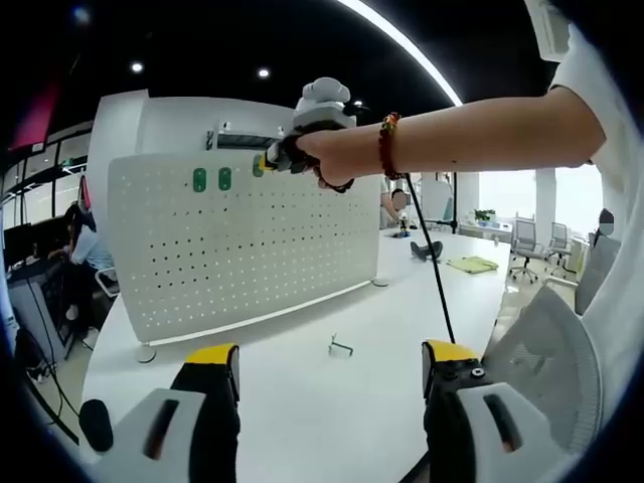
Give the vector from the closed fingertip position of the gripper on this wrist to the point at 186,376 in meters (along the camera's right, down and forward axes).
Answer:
(-0.059, 0.006, -0.060)

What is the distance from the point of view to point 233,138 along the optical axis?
6.651ft

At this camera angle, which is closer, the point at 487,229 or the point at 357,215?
the point at 357,215

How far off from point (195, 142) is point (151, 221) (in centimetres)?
261.5

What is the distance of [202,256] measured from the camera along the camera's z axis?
35.7 cm

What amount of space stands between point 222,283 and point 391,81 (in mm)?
3649

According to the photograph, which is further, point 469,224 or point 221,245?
point 469,224

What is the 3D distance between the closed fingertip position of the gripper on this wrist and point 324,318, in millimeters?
376

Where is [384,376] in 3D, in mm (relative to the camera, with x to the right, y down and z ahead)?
(93, 211, 289)

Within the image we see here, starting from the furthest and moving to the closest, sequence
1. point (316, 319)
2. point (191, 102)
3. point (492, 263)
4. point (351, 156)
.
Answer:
point (191, 102)
point (492, 263)
point (316, 319)
point (351, 156)

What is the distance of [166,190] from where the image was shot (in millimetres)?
290

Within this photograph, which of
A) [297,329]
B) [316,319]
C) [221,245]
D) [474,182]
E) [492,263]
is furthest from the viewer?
[474,182]

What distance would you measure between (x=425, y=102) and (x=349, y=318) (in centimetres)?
428.5

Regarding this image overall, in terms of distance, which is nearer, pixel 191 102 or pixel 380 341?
pixel 380 341

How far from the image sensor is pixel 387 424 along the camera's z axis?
0.196 m

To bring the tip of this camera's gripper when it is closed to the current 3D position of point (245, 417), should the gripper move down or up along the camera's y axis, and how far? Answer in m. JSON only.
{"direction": "down", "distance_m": 0.178}

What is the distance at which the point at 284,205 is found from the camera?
453 mm

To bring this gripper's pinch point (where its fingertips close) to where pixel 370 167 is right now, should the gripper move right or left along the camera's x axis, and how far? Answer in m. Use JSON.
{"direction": "right", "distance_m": 0.042}

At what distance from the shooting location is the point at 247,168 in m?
0.383

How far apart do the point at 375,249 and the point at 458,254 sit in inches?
27.64

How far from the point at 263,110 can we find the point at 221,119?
657 millimetres

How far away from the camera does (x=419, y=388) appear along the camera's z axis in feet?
0.825

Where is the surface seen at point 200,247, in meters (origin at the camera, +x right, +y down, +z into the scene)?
(-0.239, 0.001, 0.352)

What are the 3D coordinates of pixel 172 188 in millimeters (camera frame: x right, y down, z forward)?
(-276, -103, 297)

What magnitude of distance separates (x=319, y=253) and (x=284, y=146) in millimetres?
318

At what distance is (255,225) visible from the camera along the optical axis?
41.9 centimetres

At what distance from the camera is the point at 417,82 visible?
2.429m
